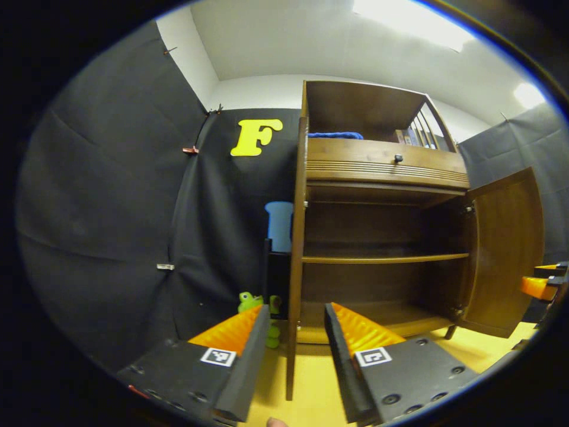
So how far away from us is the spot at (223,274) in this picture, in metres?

I'd say 0.917 m.

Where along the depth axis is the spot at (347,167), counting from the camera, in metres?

I'd estimate 0.494 m.

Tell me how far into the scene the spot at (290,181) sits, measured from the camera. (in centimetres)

Around 98.9 cm.

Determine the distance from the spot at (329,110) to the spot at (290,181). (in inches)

Looks like 18.9 in.

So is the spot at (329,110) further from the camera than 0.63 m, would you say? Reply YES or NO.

YES

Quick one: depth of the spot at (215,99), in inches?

I'd estimate 62.5 in.

